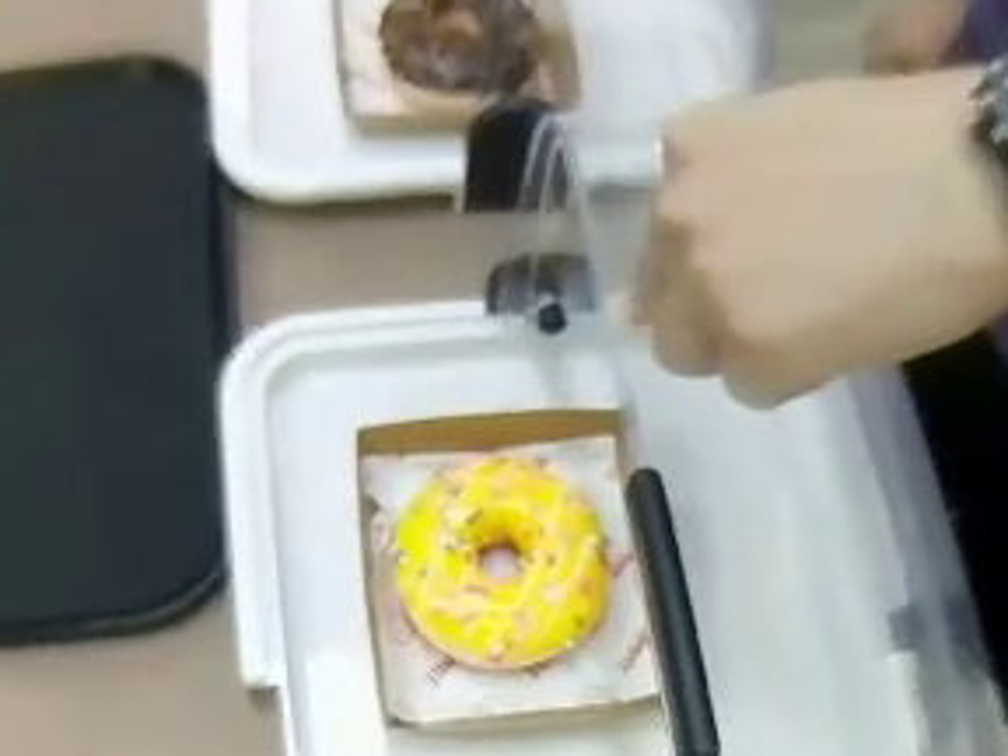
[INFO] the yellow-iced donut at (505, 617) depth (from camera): 52.3 cm
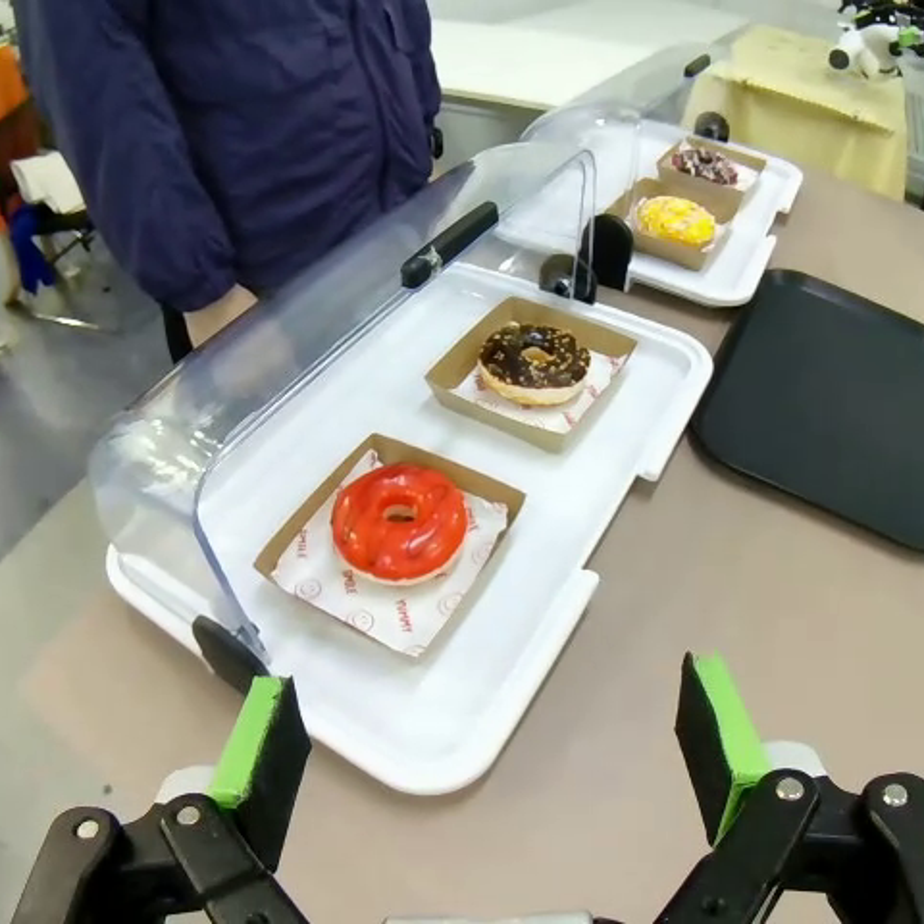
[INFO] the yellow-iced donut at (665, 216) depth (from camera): 73.1 cm
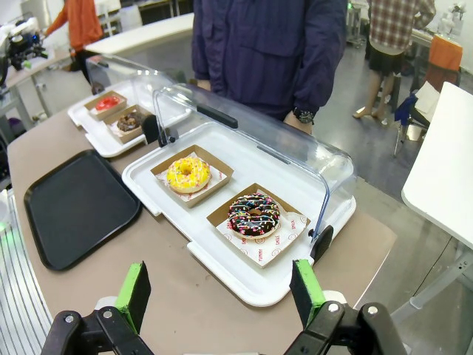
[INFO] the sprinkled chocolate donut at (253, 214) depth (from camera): 46.9 cm
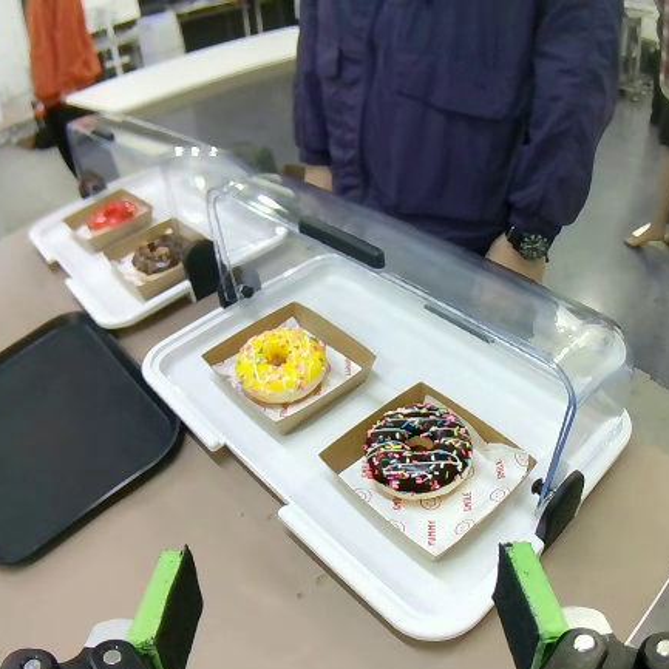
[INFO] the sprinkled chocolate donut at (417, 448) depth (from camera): 46.9 cm
